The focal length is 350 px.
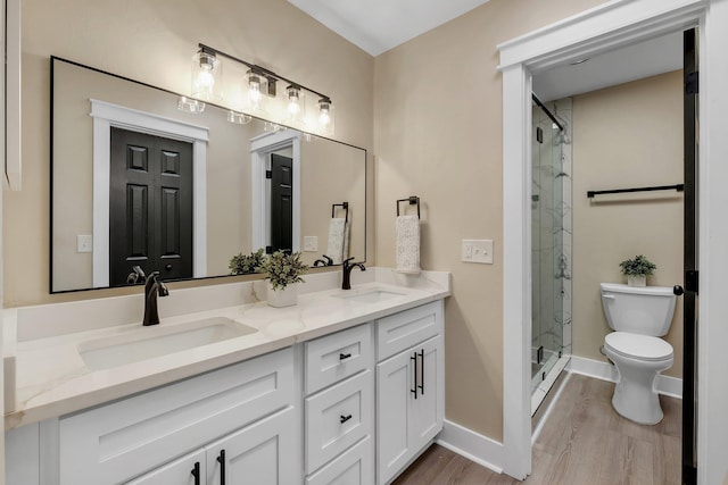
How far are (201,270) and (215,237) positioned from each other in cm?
15

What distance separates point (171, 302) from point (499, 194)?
159 centimetres

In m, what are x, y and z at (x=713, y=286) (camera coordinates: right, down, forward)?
(1.27, 0.16, 1.26)

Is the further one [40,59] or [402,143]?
[402,143]

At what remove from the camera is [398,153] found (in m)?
2.21

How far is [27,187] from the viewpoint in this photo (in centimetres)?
111

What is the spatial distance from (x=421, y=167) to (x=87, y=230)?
1.63 m

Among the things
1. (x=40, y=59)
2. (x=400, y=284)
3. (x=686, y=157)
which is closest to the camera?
(x=40, y=59)

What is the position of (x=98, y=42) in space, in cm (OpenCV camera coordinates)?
(-95, -71, 124)

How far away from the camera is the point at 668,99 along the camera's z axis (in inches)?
99.7

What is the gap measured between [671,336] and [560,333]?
0.72 metres

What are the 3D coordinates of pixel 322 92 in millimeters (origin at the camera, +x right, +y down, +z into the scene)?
(-242, -874, 2020)

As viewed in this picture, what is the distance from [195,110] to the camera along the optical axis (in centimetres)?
147

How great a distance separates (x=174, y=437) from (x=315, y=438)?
0.50m

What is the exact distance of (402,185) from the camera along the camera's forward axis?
7.18 feet

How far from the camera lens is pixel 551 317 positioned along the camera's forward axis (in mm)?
2803

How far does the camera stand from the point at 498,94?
69.5 inches

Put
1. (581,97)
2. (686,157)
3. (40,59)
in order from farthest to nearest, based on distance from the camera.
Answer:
(581,97) > (686,157) > (40,59)

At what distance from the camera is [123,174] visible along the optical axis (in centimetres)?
128

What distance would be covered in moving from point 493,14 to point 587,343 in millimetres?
2581

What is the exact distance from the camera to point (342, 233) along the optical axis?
2.12 metres

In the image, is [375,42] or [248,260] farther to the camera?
[375,42]
